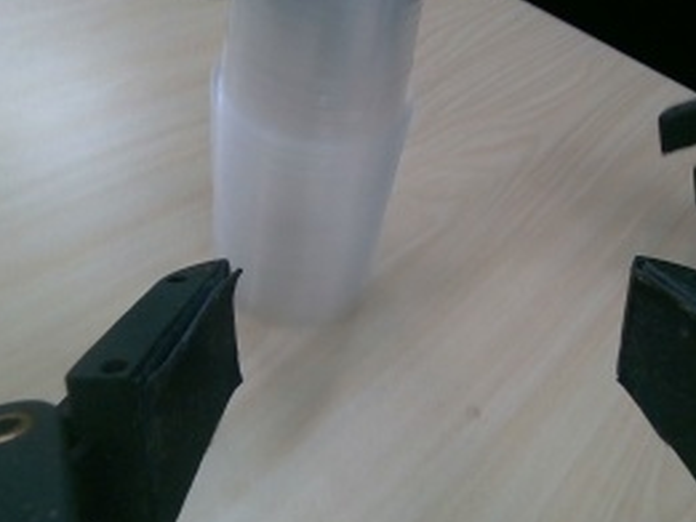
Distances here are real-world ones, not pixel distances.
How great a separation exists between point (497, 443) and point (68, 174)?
0.790 feet

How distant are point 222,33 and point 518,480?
0.35 metres

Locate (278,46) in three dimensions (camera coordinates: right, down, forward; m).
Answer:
(-0.021, -0.064, 0.173)

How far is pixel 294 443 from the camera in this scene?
0.22 m

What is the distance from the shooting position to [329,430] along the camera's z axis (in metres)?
0.23

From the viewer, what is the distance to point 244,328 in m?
0.25

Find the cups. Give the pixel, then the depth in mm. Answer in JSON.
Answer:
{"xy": [321, 137], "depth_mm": 187}

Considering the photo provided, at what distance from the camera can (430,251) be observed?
11.80 inches

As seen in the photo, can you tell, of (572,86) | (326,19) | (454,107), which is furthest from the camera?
(572,86)

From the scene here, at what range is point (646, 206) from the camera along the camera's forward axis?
358 mm

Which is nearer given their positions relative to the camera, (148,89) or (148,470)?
(148,470)

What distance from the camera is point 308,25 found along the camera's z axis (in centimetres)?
16.7

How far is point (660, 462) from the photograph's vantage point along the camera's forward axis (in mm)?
238

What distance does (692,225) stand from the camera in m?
0.35

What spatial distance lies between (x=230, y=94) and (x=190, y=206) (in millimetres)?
112

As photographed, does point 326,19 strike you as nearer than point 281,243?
Yes

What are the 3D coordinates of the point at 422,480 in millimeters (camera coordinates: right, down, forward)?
(28, 83, 218)

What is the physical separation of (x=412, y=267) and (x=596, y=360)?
0.10 meters
